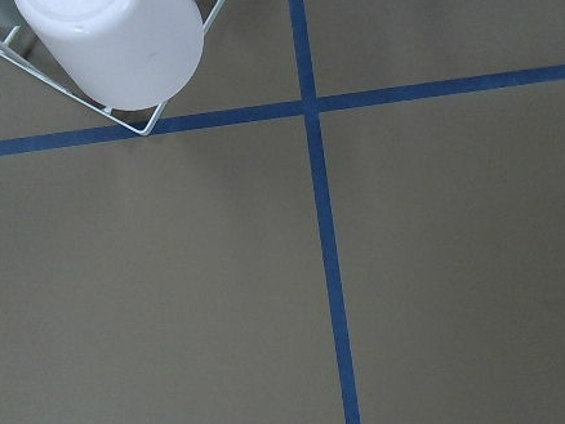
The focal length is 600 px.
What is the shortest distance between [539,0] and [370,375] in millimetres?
275

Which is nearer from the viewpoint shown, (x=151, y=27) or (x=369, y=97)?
(x=151, y=27)

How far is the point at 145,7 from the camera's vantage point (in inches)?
9.71

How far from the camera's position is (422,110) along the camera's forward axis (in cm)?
40.9

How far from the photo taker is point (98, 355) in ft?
1.288

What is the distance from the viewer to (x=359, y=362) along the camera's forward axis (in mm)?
407

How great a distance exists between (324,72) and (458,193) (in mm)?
121

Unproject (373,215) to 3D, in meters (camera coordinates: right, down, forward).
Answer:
(0.061, 0.003, 0.407)

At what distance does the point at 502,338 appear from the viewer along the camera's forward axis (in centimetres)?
41.5

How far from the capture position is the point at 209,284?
39.8 cm

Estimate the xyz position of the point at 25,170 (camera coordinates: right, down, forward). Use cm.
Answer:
(-17.1, -2.8, 38.8)

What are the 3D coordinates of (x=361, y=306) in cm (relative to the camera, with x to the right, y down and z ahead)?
(5.3, 6.3, 40.7)

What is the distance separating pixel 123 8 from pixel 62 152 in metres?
0.178

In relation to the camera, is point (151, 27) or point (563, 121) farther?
point (563, 121)

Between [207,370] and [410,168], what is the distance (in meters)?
0.193

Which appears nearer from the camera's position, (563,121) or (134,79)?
(134,79)

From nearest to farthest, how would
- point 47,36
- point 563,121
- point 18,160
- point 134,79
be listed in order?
point 47,36 → point 134,79 → point 18,160 → point 563,121

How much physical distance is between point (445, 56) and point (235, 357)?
0.806 feet

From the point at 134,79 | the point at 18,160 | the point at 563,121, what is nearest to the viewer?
the point at 134,79

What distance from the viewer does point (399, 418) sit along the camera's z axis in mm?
410

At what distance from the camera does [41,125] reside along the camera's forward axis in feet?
1.276

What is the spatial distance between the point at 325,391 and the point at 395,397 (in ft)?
0.155

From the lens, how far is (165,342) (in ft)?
1.300
